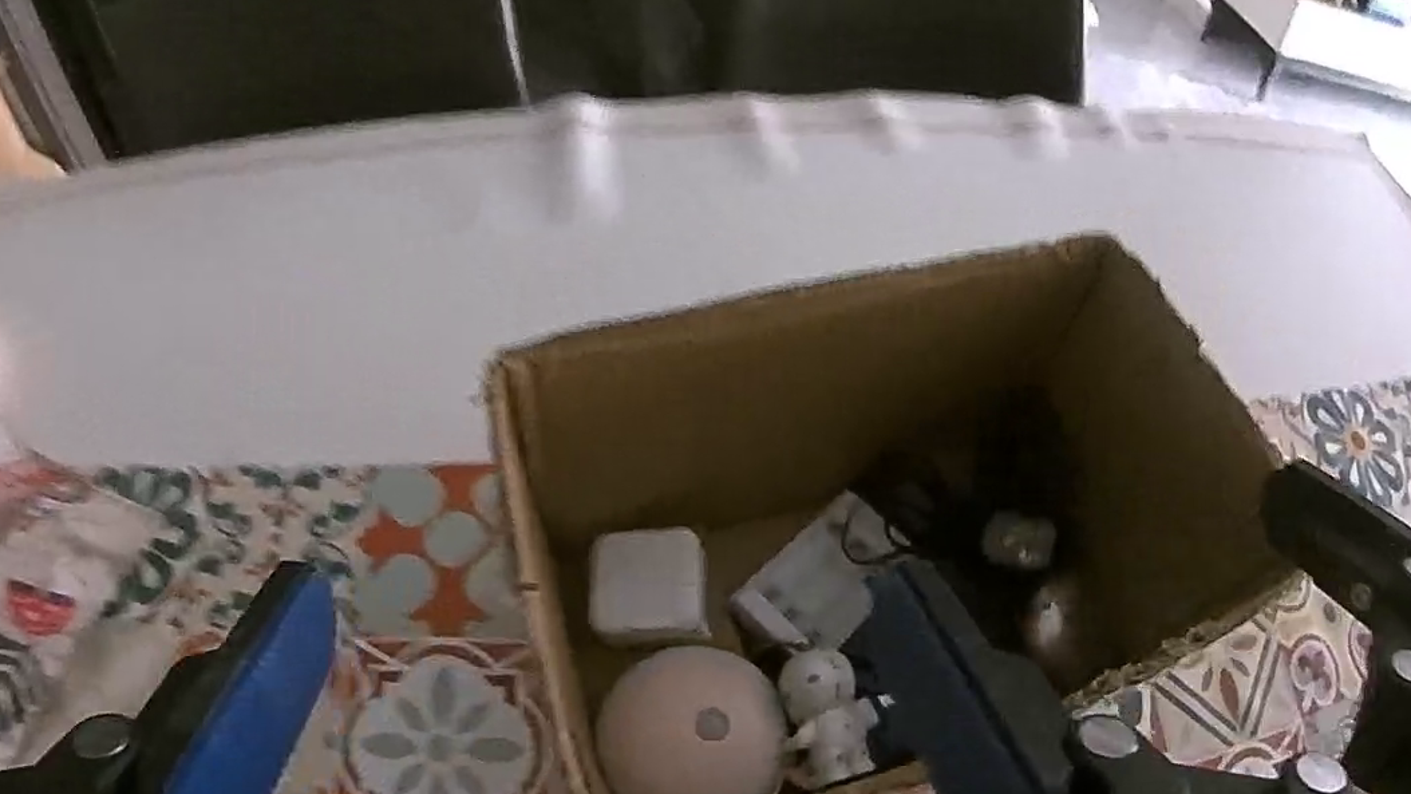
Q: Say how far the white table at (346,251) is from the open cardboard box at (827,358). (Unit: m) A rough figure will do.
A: Approximately 0.35m.
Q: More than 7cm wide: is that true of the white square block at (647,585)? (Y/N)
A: N.
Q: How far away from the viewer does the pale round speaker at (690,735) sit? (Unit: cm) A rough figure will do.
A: That's 27cm.
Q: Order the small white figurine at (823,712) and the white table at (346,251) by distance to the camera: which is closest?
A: Should be the small white figurine.
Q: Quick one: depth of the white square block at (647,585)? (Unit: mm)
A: Somewhere near 315mm.
